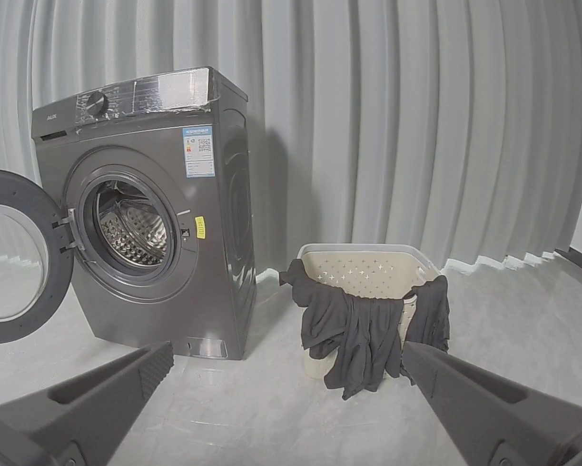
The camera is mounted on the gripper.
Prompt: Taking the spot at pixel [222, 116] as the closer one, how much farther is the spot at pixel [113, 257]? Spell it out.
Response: Fourteen centimetres

